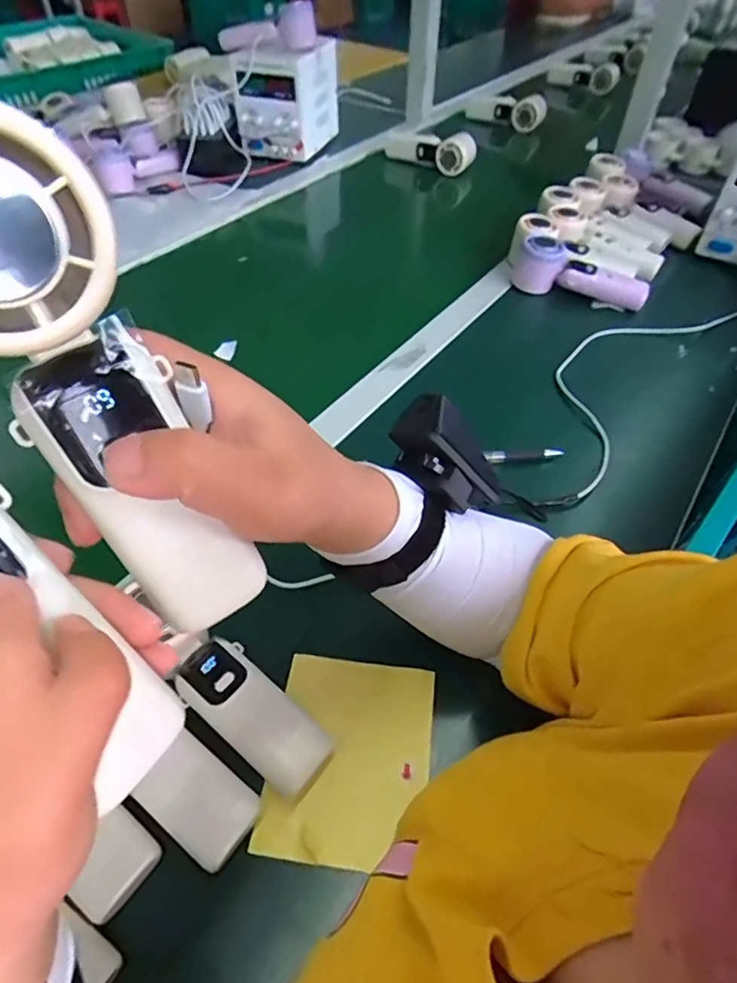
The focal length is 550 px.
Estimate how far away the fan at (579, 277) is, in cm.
71.8
